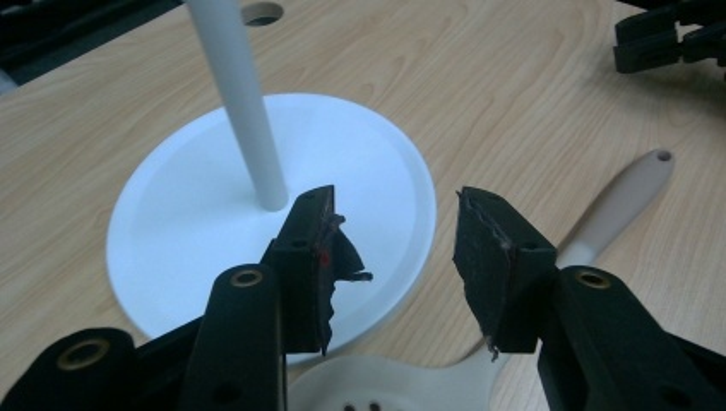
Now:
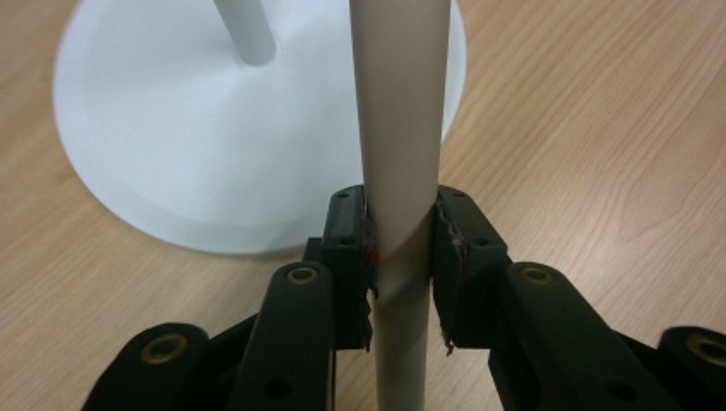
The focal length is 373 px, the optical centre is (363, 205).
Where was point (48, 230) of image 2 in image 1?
hidden
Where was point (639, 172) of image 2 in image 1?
hidden
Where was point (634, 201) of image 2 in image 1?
hidden
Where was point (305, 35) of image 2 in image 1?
[311, 186]
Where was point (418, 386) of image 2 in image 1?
out of view
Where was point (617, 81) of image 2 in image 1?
[551, 208]
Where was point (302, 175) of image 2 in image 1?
hidden
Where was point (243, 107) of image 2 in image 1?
[263, 242]
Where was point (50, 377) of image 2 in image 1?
out of view
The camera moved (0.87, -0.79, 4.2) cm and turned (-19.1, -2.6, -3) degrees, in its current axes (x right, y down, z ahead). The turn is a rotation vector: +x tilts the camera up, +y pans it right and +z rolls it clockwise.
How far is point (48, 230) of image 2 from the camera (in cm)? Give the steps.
In image 1: hidden, so can't triangulate
Depth ≈ 17.9 cm
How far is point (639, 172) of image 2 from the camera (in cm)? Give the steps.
In image 1: hidden, so can't triangulate
Depth ≈ 17.6 cm
